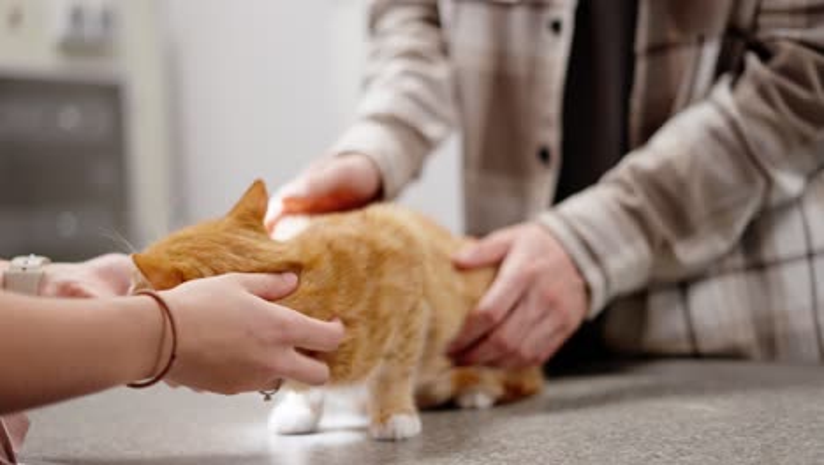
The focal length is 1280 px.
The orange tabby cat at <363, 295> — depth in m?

It's about 1.16 m away.

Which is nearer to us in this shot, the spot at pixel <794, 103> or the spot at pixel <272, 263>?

I'd say the spot at pixel <272, 263>.

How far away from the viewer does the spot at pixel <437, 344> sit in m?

Somewhere near 1.28 m.

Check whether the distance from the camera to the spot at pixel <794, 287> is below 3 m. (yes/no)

yes

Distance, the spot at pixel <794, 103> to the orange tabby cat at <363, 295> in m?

About 0.54 m, straight-line.

